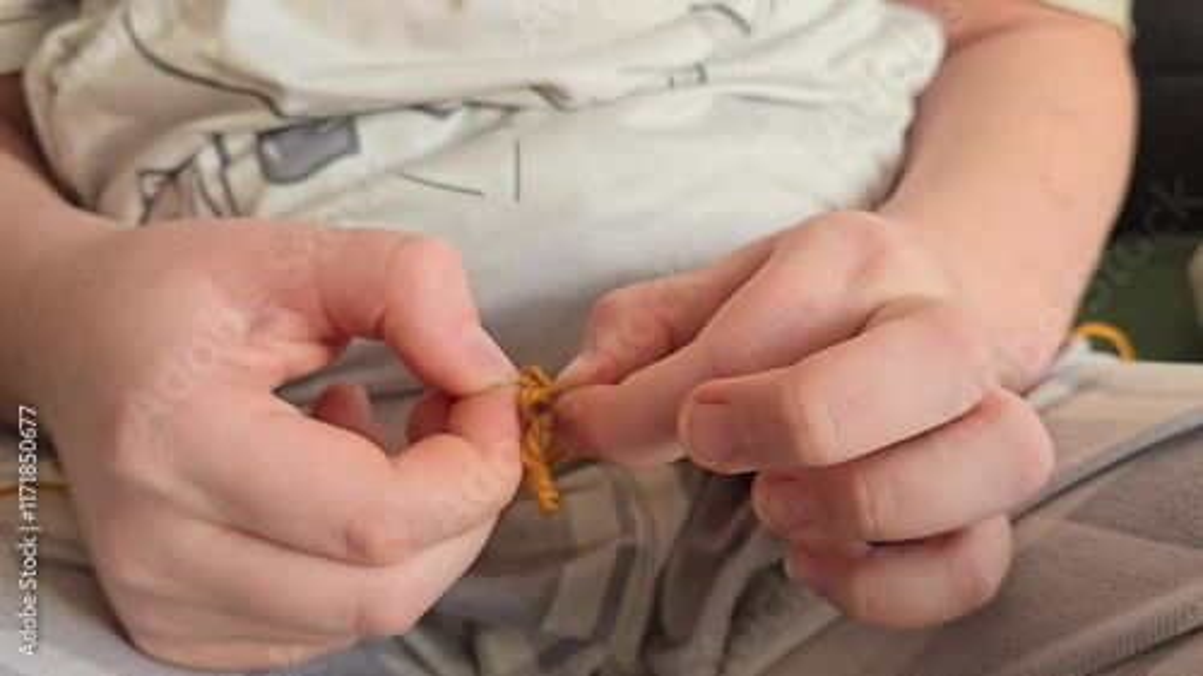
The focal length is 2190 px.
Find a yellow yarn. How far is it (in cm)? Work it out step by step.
Position in the image: (540, 436)
Opposite edges: (532, 366), (549, 516)
Span in pixels = √((549 − 532)² + (516 − 366)²) = 151 px
True span ≈ 2.9 cm
Distance from the camera = focal length × true span / span in pixels = 2190 × 2.9 / 151 = 42.1 cm
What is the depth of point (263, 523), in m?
0.40
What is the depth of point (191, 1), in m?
0.49
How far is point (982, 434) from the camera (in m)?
0.40
